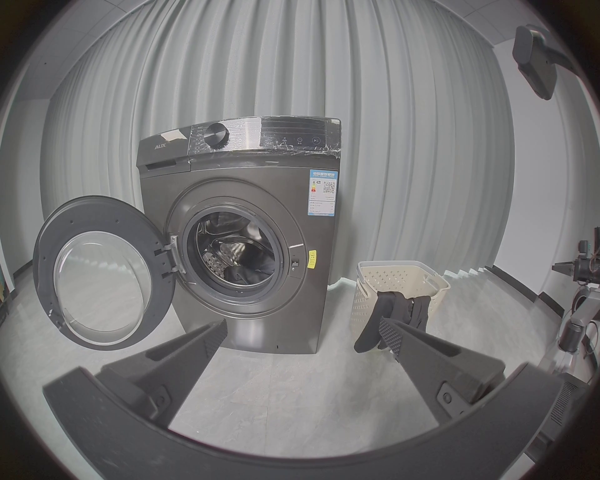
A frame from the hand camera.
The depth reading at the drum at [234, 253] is 77.2 cm.
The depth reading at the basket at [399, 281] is 75.8 cm.
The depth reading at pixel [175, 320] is 69.3 cm.
